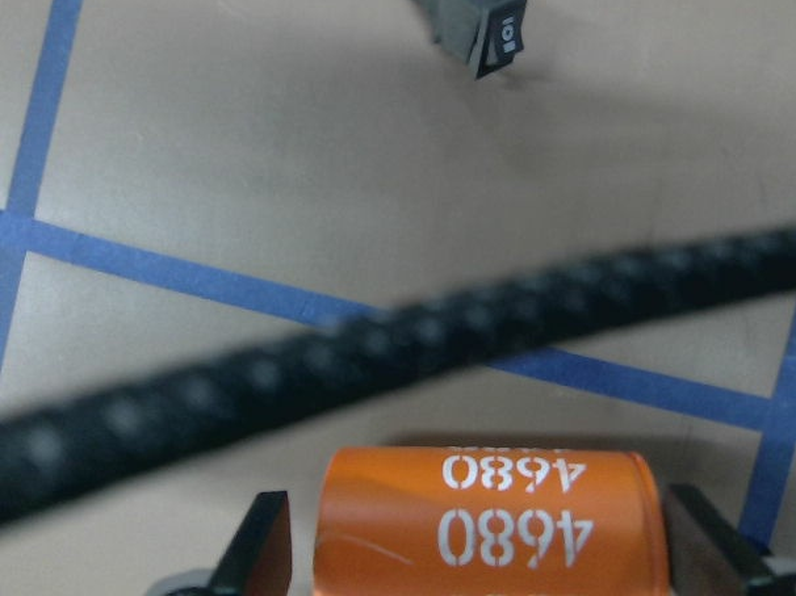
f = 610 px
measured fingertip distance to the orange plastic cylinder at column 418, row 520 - 2.6 cm
